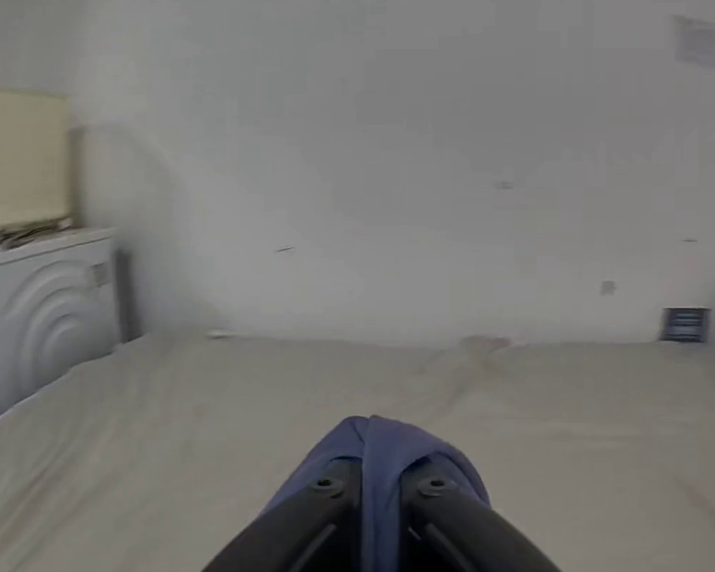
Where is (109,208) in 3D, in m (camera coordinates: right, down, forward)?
(-0.940, -0.290, 1.355)

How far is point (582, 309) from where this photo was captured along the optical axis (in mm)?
1090

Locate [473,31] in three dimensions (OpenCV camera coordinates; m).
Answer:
(0.321, -0.722, 0.982)

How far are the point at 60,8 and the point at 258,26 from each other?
1.10m

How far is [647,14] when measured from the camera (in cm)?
83.9

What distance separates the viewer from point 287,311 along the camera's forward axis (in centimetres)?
127.8

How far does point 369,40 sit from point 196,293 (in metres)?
0.98

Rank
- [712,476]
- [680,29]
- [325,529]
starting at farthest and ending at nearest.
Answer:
[680,29], [712,476], [325,529]

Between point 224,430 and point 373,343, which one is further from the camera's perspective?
point 373,343

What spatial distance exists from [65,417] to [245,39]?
116.2 centimetres

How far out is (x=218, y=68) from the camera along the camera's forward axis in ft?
3.79

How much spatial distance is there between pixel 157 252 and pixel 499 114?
1202mm

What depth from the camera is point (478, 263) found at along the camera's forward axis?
1.13 meters

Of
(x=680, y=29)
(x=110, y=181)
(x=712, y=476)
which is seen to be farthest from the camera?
(x=110, y=181)

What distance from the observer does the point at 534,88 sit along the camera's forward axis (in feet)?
3.23

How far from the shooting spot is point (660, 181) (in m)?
0.96

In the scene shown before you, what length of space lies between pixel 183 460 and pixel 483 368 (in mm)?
678

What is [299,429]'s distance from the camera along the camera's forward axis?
71.5cm

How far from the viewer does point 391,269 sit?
1.18m

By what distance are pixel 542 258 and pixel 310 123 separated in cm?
77.9

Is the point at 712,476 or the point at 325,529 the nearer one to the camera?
the point at 325,529

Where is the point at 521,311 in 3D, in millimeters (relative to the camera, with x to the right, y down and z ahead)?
(477, 76, 1130)
